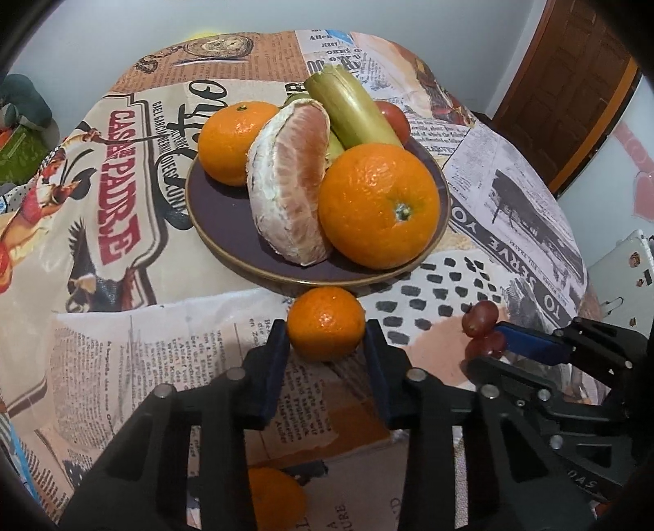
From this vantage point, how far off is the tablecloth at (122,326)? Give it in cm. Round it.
Roughly 11 centimeters from the viewpoint.
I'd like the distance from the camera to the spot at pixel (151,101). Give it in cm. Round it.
Close to 23 centimeters.
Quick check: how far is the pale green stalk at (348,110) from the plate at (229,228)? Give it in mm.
Somewhere around 106 millimeters.
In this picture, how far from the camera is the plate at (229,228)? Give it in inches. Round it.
Close to 6 inches.
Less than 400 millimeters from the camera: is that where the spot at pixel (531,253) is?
yes
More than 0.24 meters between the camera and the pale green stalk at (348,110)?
no
